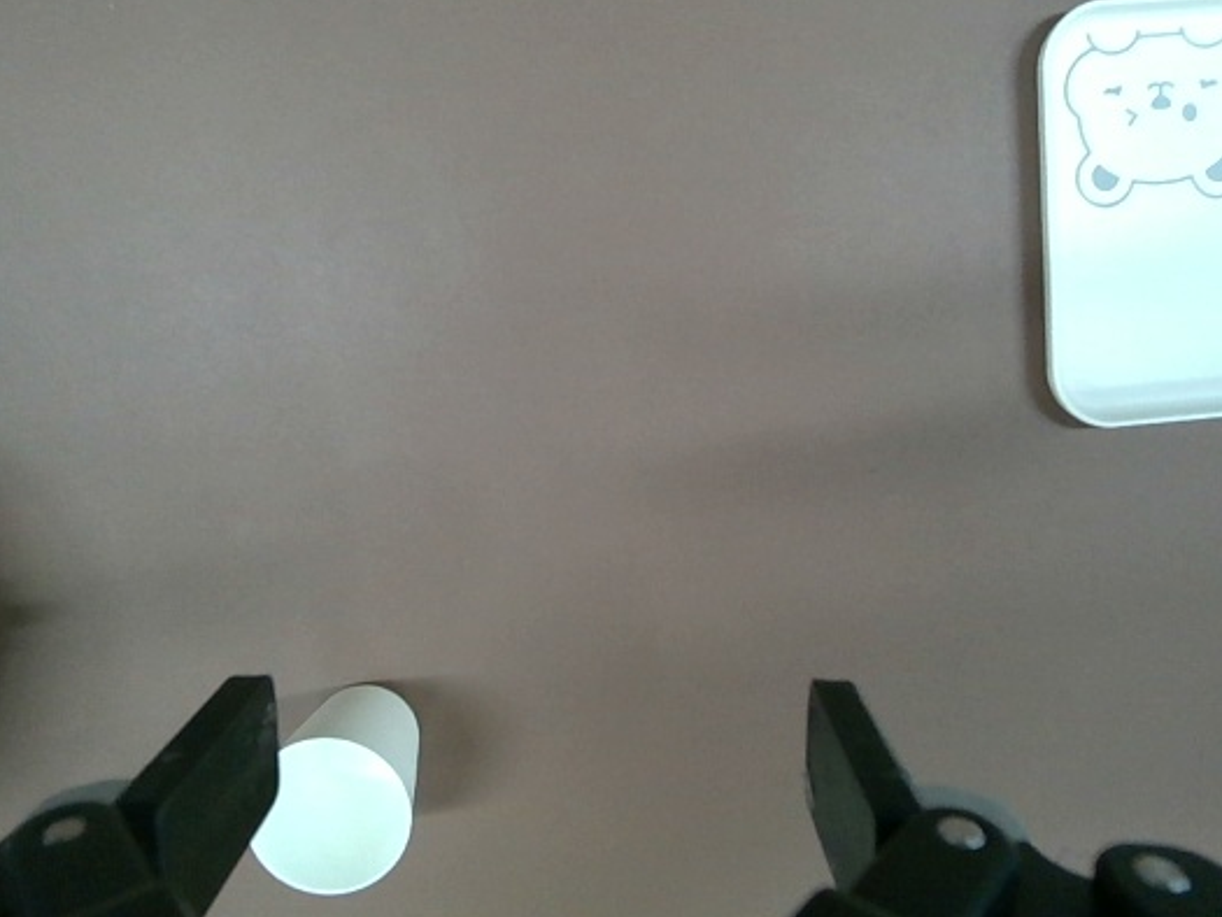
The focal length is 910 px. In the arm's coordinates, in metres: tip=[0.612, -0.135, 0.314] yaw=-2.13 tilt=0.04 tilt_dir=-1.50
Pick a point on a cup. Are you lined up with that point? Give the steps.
Cup: at (336, 832)
Spot straight below the gripper: (561, 465)
Gap right in the image: about -0.107 m
Gap up in the image: about -0.154 m
Image right, in the arm's axes = (cos(yaw), sin(yaw)) = (cos(-2.13), sin(-2.13)) = (-0.531, -0.848)
Image up, in the arm's axes = (-sin(yaw), cos(yaw)) = (0.848, -0.531)
Move = gap right * image right + gap up * image up = -0.107 * (-0.531, -0.848) + (-0.154) * (0.848, -0.531) = (-0.074, 0.173) m
New position = tip + move = (0.612, -0.135) + (-0.074, 0.173) = (0.538, 0.038) m
Distance to move = sqrt((-0.074)^2 + 0.173^2) = 0.188 m
Lined up (within 0.02 m)? 0.188 >= 0.02, so no
